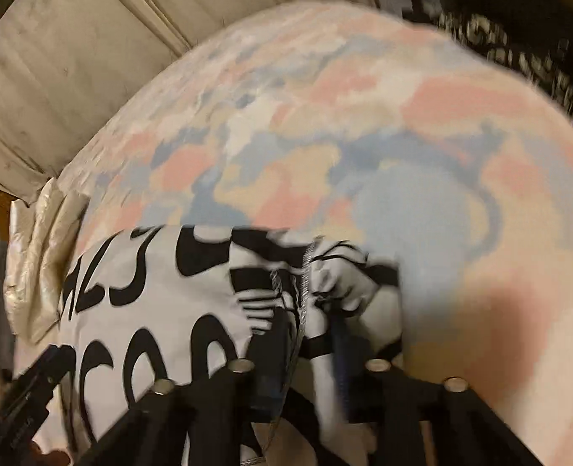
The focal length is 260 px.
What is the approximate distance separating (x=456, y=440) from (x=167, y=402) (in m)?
0.08

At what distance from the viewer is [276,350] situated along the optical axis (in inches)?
3.38

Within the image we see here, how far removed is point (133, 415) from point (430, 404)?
3.52 inches

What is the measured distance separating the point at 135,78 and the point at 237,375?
145.9 centimetres

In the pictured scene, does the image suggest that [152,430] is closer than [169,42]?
Yes

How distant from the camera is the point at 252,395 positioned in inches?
2.74

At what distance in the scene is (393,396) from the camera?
59mm

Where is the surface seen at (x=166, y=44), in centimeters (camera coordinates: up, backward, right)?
(91.3, -89.4, -59.3)

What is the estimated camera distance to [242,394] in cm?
6.9

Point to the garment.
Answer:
(157,284)

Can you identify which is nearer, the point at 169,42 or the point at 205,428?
the point at 205,428

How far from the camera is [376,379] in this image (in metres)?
0.07

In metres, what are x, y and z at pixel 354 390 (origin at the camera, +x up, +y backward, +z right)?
(-0.049, -0.068, 0.021)

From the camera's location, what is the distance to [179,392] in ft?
0.21

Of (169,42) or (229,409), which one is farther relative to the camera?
(169,42)

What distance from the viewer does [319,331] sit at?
10.7 centimetres

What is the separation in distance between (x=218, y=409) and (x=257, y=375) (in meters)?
0.02

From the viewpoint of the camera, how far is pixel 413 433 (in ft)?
0.14
